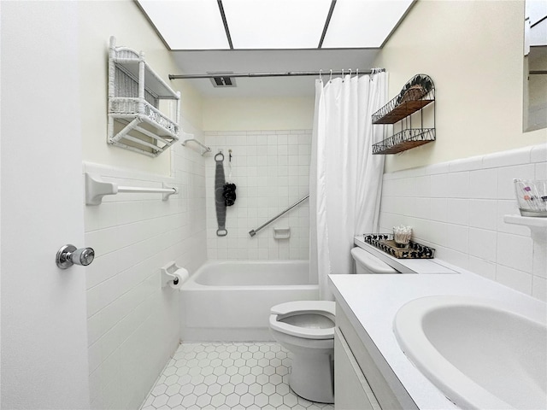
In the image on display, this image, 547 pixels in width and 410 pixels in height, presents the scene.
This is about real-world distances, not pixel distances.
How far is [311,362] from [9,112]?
1569 mm

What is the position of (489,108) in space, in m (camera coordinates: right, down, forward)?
(0.80, -0.36, 0.97)

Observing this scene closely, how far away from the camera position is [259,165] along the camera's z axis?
2834 mm

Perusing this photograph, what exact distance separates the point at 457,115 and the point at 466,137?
5.2 inches

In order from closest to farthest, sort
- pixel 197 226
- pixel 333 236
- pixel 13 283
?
pixel 13 283 → pixel 333 236 → pixel 197 226

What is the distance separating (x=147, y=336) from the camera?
1503 millimetres

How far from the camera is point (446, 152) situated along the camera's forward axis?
4.02 ft

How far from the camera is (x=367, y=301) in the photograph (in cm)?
74

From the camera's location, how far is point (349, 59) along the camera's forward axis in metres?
2.06

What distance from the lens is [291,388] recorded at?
1511mm

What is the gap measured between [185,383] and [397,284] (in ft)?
4.72

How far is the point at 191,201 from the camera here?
7.79ft

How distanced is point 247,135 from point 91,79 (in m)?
1.83

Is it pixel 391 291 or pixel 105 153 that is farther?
pixel 105 153

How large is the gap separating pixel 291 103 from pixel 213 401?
8.58 feet

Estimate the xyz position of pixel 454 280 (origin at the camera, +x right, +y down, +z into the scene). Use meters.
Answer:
(0.65, 0.27, 0.93)

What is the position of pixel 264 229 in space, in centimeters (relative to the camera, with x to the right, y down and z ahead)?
(-10, 27, 284)

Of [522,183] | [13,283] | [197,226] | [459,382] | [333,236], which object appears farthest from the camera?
[197,226]

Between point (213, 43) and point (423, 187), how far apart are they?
1.62 meters

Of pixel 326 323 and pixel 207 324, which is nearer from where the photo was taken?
pixel 326 323

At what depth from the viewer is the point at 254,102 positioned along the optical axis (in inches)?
110

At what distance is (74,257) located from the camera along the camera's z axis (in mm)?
670
